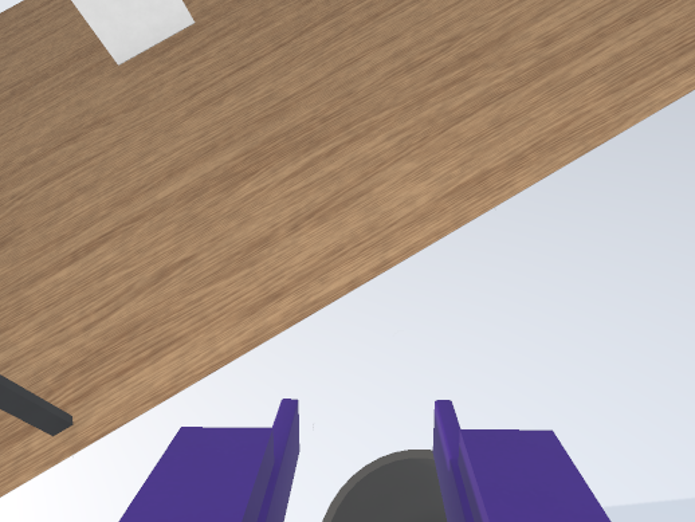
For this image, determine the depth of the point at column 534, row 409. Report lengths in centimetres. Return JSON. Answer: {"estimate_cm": 29}
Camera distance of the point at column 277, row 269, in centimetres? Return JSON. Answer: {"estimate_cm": 171}
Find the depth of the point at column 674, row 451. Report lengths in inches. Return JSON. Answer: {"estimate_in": 10}
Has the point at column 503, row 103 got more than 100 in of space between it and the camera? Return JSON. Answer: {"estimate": false}
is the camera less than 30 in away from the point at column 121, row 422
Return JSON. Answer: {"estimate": false}
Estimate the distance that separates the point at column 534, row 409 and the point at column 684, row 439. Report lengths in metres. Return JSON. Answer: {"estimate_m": 0.07}
